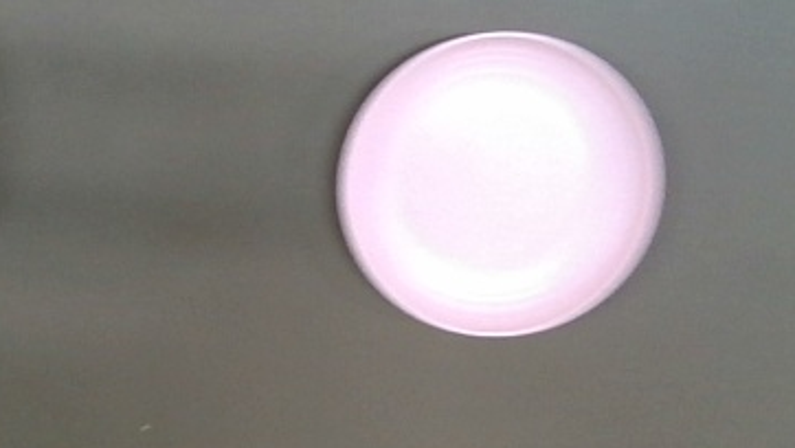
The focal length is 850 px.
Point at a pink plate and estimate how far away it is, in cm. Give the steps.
Position in the image: (499, 194)
Opposite edges: (339, 184), (662, 184)
Size in the image = 662 − 339 = 323 px
Actual size ≈ 20.0 cm
Depth = focal length × actual size / size in the image = 850 × 20.0 / 323 = 52.6 cm
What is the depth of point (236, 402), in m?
0.599
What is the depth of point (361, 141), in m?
0.532
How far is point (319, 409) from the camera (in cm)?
59.8
